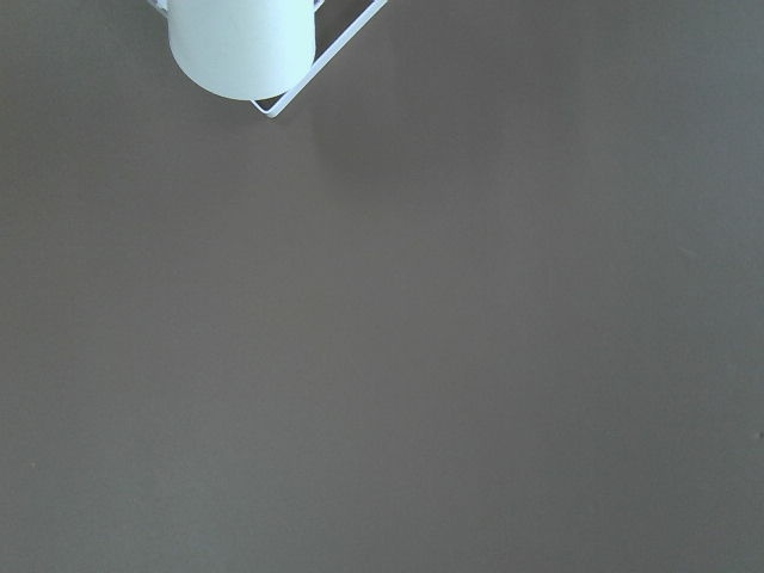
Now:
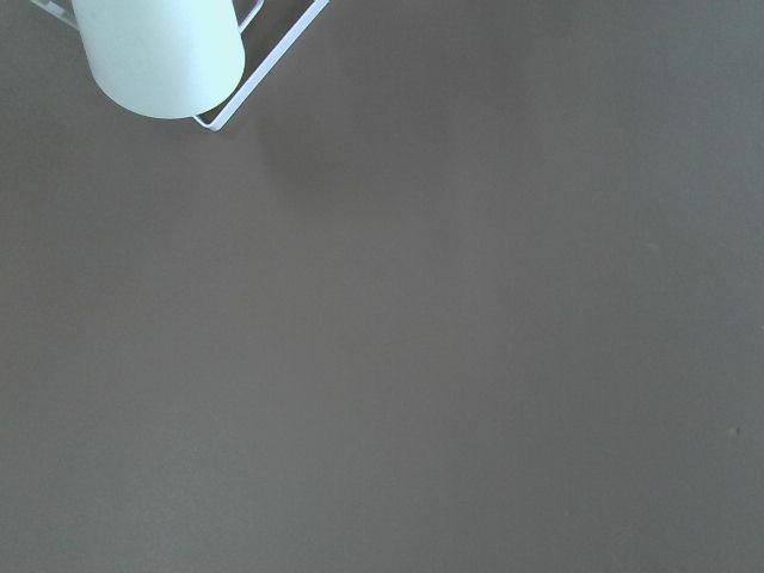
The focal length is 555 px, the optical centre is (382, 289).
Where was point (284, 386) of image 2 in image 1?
[291, 386]
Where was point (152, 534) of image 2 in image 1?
[165, 522]
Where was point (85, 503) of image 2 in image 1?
[105, 492]
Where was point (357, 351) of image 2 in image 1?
[358, 355]
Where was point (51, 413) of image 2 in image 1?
[78, 407]
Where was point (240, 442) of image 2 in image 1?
[250, 437]
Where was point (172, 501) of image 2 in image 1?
[185, 492]
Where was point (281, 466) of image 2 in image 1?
[286, 460]
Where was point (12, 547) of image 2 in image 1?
[35, 533]
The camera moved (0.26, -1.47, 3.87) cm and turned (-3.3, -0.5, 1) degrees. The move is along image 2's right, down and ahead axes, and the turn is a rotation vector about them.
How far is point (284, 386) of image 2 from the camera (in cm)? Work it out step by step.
Match in image 1: (291, 386)
Lens distortion: small
Without the rotation = (291, 386) rotated by (3.3, 0.5, -1) degrees = (298, 355)
Disparity in y = 355 - 386 = -31 px
Pixels from centre = 355 - 289 = 66 px
Depth = (focal length · move down - pixels from centre · move ahead) / disparity = (555 · (-1.47) - 66 · 3.87) / (-31) = (-815.85 - 255.42) / (-31) = -1071.27 / (-31) = 34.6 cm
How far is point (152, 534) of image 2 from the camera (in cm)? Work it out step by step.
Match in image 1: (165, 522)
Lens distortion: small
Without the rotation = (165, 522) rotated by (3.3, 0.5, -1) degrees = (179, 488)
Disparity in y = 488 - 534 = -46 px
Pixels from centre = 488 - 289 = 199 px
Depth = (focal length · move down - pixels from centre · move ahead) / disparity = (555 · (-1.47) - 199 · 3.87) / (-46) = (-815.85 - 770.13) / (-46) = -1585.98 / (-46) = 34.5 cm
